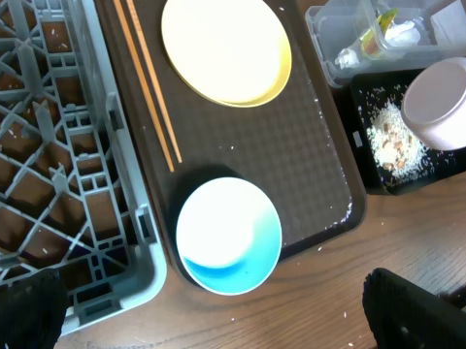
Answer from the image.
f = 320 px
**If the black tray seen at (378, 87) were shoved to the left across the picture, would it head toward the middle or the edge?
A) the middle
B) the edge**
A

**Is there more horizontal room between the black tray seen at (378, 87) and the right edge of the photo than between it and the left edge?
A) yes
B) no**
B

